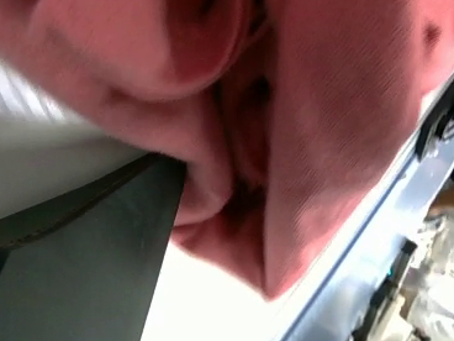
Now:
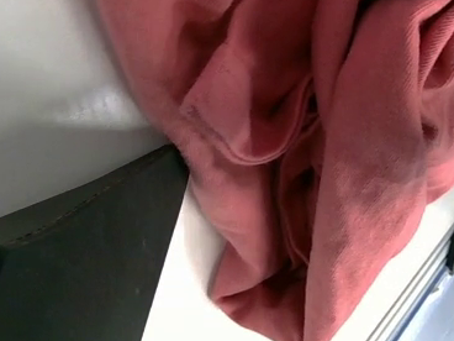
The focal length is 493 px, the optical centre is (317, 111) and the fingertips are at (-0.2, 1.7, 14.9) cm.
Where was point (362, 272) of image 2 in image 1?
[334, 215]
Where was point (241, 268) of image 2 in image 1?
[194, 195]
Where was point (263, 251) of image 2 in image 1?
[215, 181]
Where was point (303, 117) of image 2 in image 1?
[250, 14]
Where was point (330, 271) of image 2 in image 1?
[294, 218]
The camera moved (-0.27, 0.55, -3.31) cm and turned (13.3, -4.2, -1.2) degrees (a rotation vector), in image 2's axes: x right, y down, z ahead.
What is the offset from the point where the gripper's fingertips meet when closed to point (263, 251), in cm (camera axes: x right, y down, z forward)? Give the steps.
In image 1: (215, 181)
Lens distortion: small
Corrected for the turn = (215, 181) rotated by (-13.3, 4.2, 1.2) degrees = (244, 300)
Disparity in y = 300 - 251 = 49 px
Pixels from centre = 300 - 111 = 189 px
Depth = (focal length × move down - pixels from centre × move ahead) / disparity = (493 × 0.55 - 189 × (-3.31)) / 49 = (271.15 - (-625.59)) / 49 = 896.74 / 49 = 18.3 cm
Right of the camera = (x - centre x) × depth / focal length = (263 - 317) × 18.3 / 493 = -2.0 cm
Down from the camera = (y - centre y) × depth / focal length = (251 - 111) × 18.3 / 493 = 5.2 cm
Offset = (right, down, depth) - fingertips = (-2.0, 5.2, 18.3) - (-0.2, 1.7, 14.9) = (-1.8, 3.5, 3.4) cm
Would closing now pinch that exact spot? no
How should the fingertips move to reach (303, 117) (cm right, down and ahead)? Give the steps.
In image 1: (250, 14)
Lens distortion: small
Corrected for the turn = (250, 14) rotated by (-13.3, 4.2, 1.2) degrees = (288, 129)
Disparity in x = 288 - 303 = -15 px
Pixels from centre = 288 - 317 = -29 px
Depth = (focal length × move right - pixels from centre × move ahead) / disparity = (493 × (-0.27) - (-29) × (-3.31)) / (-15) = (-133.11 - 95.99) / (-15) = -229.1 / (-15) = 15.3 cm
Right of the camera = (x - centre x) × depth / focal length = (303 - 317) × 15.3 / 493 = -0.4 cm
Down from the camera = (y - centre y) × depth / focal length = (117 - 111) × 15.3 / 493 = 0.2 cm
Offset = (right, down, depth) - fingertips = (-0.4, 0.2, 15.3) - (-0.2, 1.7, 14.9) = (-0.2, -1.5, 0.4) cm
Would closing now pinch that exact spot? maybe
